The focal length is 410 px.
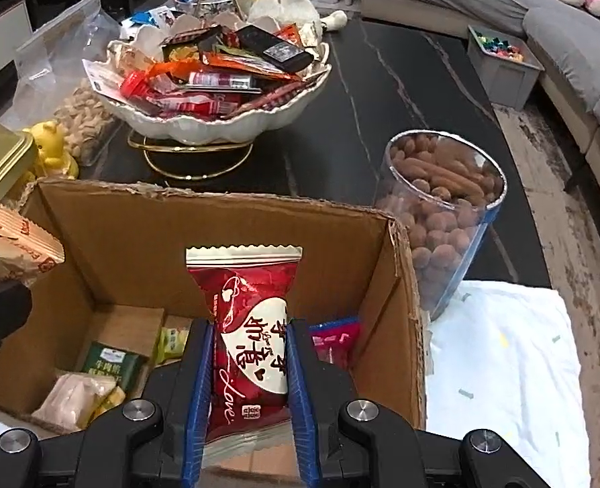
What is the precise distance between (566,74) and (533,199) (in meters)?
0.449

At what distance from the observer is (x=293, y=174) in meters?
0.484

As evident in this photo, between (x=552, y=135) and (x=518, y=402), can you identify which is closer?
(x=518, y=402)

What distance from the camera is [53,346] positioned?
0.262 meters

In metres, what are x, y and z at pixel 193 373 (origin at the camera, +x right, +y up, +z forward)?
(-0.024, -0.030, 0.089)

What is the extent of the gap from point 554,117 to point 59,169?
1.761 metres

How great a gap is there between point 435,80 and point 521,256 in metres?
0.401

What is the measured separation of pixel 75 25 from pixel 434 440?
59.4 centimetres

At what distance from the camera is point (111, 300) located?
0.329 m

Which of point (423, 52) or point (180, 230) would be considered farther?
point (423, 52)

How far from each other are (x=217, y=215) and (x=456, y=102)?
0.555m

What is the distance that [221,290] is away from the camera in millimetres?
118

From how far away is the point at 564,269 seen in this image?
940mm

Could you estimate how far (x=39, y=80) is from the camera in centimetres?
39.3

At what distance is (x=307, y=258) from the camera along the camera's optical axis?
0.264 meters

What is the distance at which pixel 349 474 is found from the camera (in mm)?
66

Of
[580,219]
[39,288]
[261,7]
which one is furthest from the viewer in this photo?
[580,219]

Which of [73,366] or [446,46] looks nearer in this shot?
[73,366]

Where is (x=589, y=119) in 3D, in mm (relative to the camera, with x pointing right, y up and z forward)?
(891, 351, 987)

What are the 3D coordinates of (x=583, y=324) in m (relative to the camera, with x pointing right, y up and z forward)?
(0.704, -0.205, 0.833)

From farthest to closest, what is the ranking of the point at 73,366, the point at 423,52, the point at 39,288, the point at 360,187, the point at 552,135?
the point at 552,135 → the point at 423,52 → the point at 360,187 → the point at 73,366 → the point at 39,288

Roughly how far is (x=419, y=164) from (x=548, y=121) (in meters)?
1.502

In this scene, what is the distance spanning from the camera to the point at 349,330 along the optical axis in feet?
0.961
